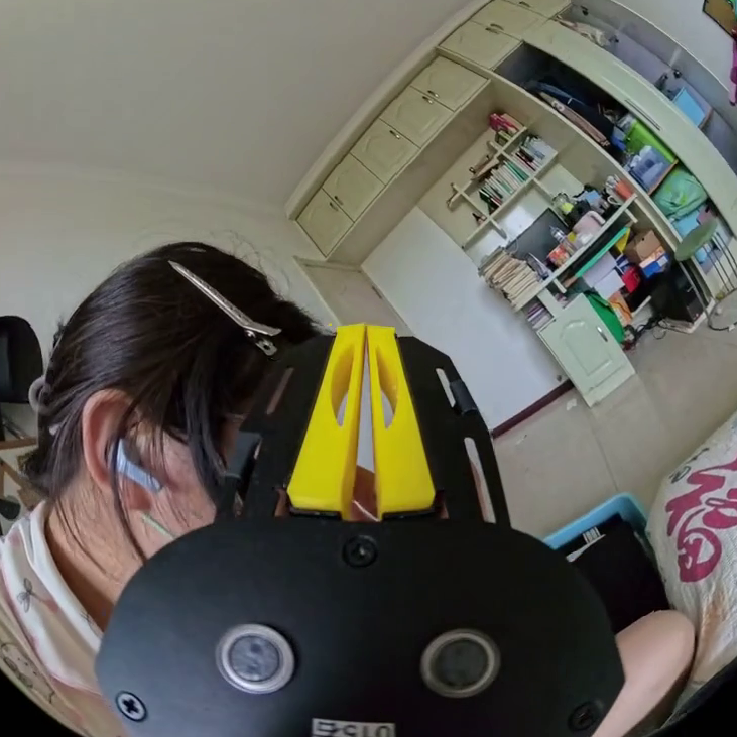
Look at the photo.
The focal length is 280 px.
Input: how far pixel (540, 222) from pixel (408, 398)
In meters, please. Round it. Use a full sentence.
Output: In the real scene, pixel (540, 222) and pixel (408, 398) are separated by 2.8 m, point to point.
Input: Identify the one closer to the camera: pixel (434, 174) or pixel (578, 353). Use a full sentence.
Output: Looking at pixel (434, 174) and pixel (578, 353), what sits nearer the lens is pixel (578, 353).
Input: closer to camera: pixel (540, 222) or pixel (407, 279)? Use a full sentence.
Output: Of pixel (540, 222) and pixel (407, 279), the camera is closer to pixel (540, 222).
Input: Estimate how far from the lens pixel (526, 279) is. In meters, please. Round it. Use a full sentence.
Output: The z-distance from the camera to pixel (526, 279) is 2.1 m.
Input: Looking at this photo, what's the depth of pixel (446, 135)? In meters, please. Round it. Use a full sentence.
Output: From the viewpoint of this photo, pixel (446, 135) is 2.0 m away.
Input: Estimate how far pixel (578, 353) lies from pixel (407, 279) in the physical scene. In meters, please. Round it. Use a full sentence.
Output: In the real scene, pixel (407, 279) and pixel (578, 353) are separated by 1.9 m, point to point.
